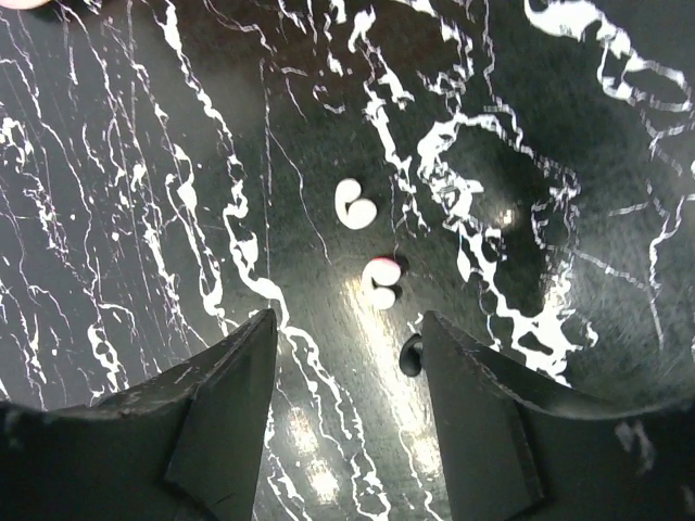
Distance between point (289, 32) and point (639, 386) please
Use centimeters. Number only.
27

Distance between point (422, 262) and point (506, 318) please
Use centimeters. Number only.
5

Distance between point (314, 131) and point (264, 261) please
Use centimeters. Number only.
9

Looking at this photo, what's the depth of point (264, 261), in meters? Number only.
0.28

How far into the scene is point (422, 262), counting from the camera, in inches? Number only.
9

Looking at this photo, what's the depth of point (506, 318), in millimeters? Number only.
226

